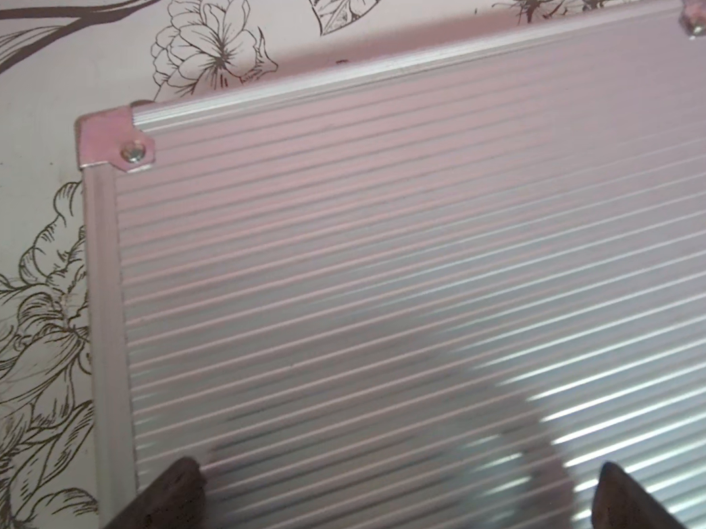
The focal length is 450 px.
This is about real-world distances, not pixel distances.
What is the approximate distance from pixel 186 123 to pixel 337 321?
74 mm

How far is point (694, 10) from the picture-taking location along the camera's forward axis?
13.9cm

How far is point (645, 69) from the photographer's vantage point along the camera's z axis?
0.437ft

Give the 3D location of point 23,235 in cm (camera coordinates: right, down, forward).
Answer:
(-12.6, -1.1, 19.1)

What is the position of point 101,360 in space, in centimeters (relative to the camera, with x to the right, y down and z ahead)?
(-6.7, 2.4, 13.4)

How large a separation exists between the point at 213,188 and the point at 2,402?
112 mm

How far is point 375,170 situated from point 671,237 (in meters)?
0.086

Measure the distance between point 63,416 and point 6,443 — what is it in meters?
0.019

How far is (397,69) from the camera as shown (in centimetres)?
13.8

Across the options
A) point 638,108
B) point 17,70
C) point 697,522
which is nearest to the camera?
point 697,522

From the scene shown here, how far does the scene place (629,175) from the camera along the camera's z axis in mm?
124

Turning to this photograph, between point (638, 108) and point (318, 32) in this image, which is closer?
point (638, 108)

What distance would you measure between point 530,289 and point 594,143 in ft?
0.158

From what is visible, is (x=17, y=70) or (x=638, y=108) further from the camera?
(x=17, y=70)

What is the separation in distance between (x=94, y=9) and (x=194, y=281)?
162mm

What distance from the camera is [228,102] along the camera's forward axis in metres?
0.140

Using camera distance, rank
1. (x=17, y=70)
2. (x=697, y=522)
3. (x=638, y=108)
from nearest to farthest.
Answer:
(x=697, y=522)
(x=638, y=108)
(x=17, y=70)

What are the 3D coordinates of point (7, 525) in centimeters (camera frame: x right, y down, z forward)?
(-11.1, 7.9, 16.8)

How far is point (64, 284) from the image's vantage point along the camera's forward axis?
0.185m

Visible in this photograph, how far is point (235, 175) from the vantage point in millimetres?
135

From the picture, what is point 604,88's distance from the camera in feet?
0.433

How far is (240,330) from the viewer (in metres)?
0.125

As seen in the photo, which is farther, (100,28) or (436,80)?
(100,28)
